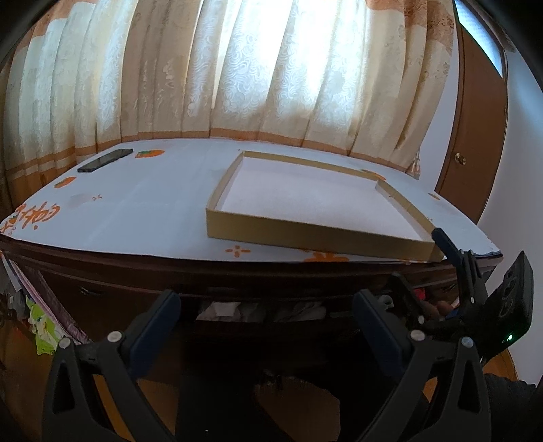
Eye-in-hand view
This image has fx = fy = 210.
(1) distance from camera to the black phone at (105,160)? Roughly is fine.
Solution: Estimated at 13 inches.
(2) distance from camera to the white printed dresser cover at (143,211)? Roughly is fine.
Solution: Estimated at 8 inches.
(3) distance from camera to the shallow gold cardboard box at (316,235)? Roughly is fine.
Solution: Estimated at 7 inches.
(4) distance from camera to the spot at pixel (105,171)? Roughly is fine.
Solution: Estimated at 11 inches.
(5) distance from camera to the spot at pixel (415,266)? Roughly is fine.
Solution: Estimated at 7 inches.
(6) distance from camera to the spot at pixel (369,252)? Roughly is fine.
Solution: Estimated at 7 inches.
